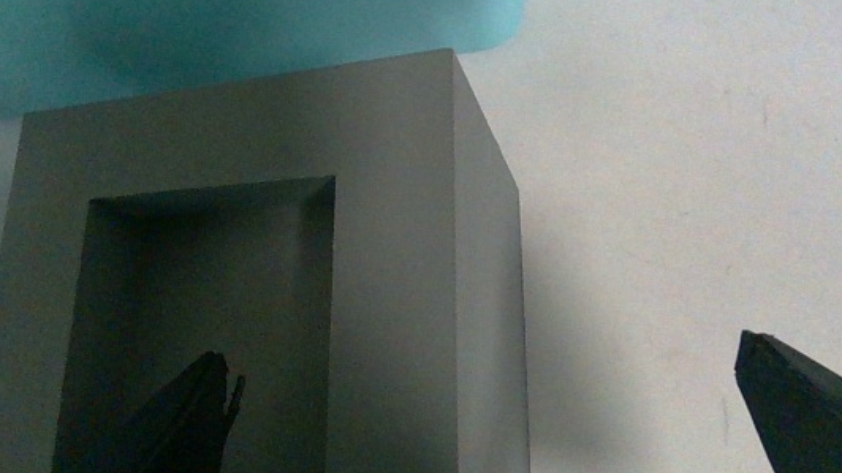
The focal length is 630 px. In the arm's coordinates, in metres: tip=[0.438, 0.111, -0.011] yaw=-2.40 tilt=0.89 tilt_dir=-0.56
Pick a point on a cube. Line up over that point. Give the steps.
Cube: pixel (375, 227)
Going straight down, the gripper lands at: (455, 357)
Offset right in the image ≈ -0.010 m
Offset up in the image ≈ 0.019 m
Image right, in the arm's axes = (cos(yaw), sin(yaw)) = (cos(-2.40), sin(-2.40)) = (-0.737, -0.675)
Image up, in the arm's axes = (-sin(yaw), cos(yaw)) = (0.675, -0.737)
Move = offset right × image right + offset up × image up = -0.010 × (-0.737, -0.675) + 0.019 × (0.675, -0.737) = (0.020, -0.007) m
New position = tip + move = (0.438, 0.111) + (0.020, -0.007) = (0.458, 0.104) m
Length of the move = √(0.020² + (-0.007)²) = 0.021 m
Lined up already (within 0.02 m)? 0.021 ≥ 0.02, so no
